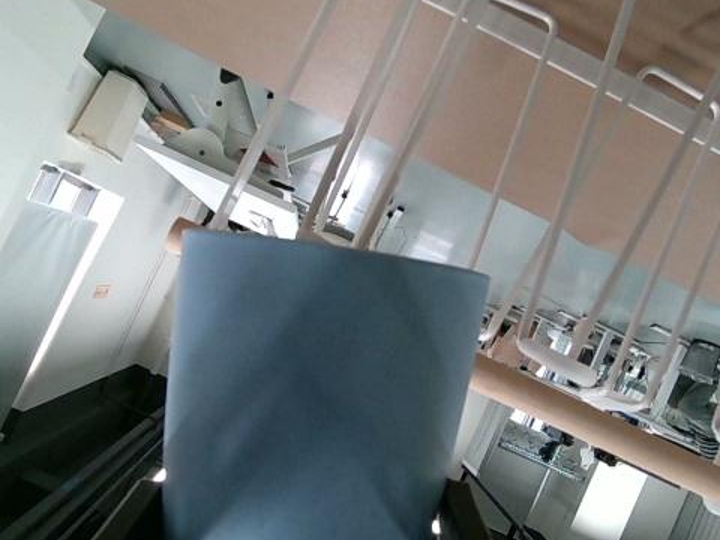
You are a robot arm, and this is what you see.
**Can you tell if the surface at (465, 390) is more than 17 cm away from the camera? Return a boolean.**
False

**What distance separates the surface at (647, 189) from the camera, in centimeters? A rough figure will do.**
~42 cm

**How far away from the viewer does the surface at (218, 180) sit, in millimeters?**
~1686 mm

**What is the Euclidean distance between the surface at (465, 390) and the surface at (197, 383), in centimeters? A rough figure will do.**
~6 cm

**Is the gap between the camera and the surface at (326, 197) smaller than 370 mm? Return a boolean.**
True

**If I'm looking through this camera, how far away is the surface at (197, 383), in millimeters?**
~123 mm

